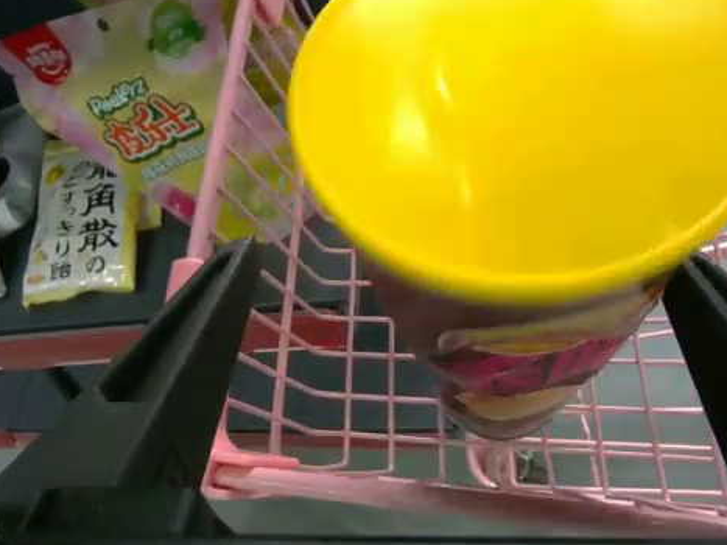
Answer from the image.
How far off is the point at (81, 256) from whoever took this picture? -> 511 millimeters.
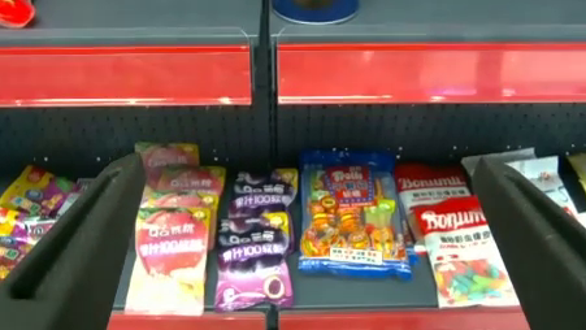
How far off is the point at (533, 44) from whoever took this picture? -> 296 millimeters.
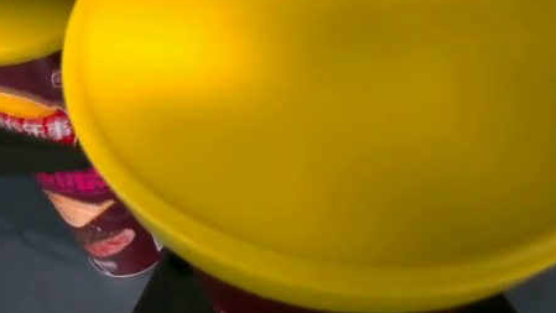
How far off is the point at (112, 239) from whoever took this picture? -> 250 millimeters.
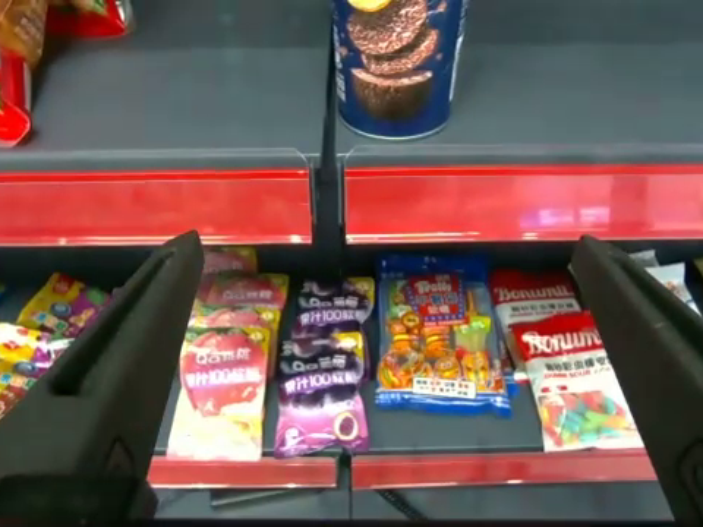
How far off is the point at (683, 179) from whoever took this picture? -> 247 millimeters.
